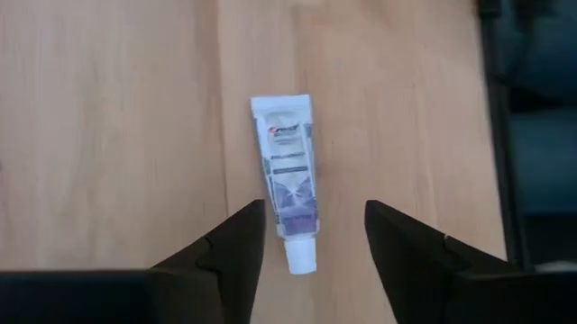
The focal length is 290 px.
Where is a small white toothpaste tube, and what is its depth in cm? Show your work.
Pixel: (281, 112)
Edges: (280, 96), (297, 273)
Size in pixels = √((297 - 280)² + (273 - 96)²) = 178 px
Actual size ≈ 10.2 cm
Distance = focal length · actual size / size in pixels = 290 · 10.2 / 178 = 16.6 cm
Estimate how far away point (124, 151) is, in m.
0.154
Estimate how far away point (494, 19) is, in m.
0.224
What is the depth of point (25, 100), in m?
0.145
